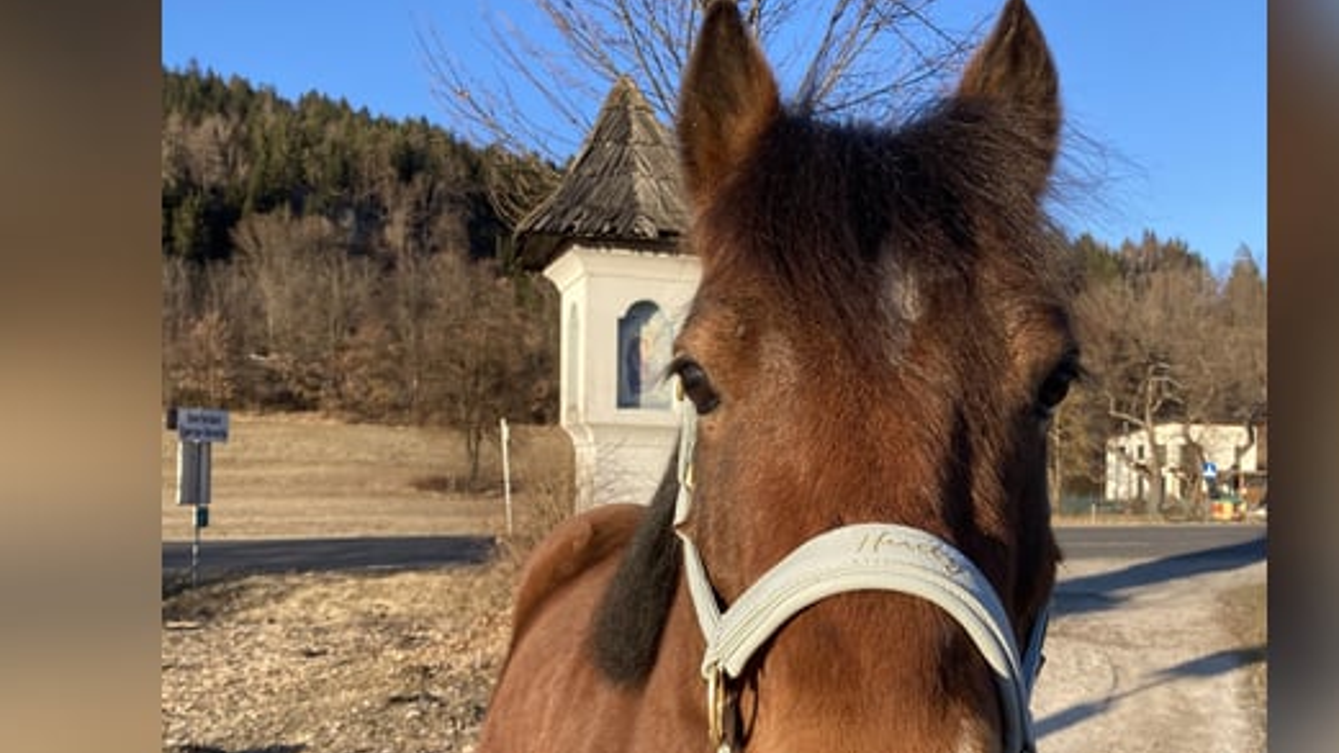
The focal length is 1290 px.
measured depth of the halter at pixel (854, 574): 0.61 metres
